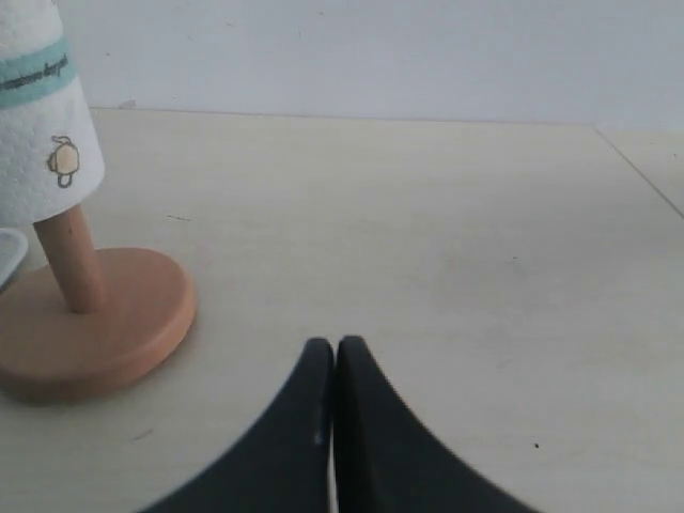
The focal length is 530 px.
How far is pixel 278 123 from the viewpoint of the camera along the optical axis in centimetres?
64.6

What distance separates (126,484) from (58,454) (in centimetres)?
4.3

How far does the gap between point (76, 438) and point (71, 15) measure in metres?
0.493

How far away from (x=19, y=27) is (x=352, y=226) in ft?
0.990

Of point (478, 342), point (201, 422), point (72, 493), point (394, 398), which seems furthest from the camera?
point (478, 342)

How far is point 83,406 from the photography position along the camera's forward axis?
30.3cm

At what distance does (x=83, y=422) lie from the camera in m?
0.294

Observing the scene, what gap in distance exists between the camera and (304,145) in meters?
0.596

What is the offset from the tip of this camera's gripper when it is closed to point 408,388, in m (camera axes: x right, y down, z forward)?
(0.043, 0.062, 0.202)

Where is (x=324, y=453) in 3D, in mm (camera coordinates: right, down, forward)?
(-2, 31, 74)

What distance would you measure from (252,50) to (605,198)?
41.7 centimetres

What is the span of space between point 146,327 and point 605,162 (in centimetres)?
51.6

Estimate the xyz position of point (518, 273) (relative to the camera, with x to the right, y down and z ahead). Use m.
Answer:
(0.143, 0.031, 0.422)

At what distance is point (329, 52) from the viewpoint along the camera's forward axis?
0.618 meters

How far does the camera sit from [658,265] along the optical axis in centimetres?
44.1

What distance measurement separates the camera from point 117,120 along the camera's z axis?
630mm

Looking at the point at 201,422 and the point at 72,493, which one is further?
the point at 201,422

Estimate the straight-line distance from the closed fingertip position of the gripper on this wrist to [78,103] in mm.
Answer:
192

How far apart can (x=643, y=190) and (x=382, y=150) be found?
275mm

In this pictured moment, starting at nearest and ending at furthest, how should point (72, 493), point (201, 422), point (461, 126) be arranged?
point (72, 493)
point (201, 422)
point (461, 126)

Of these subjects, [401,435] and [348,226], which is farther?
[348,226]

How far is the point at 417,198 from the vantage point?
0.512 m

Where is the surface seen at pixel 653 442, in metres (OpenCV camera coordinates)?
(0.177, 0.118, 0.300)

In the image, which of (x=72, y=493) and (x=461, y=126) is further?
(x=461, y=126)

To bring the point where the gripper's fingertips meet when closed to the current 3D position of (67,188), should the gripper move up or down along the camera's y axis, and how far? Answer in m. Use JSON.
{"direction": "up", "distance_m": 0.053}

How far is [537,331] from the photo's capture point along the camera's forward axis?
0.367 metres

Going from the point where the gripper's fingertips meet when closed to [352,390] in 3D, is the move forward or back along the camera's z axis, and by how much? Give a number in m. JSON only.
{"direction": "back", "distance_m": 0.028}
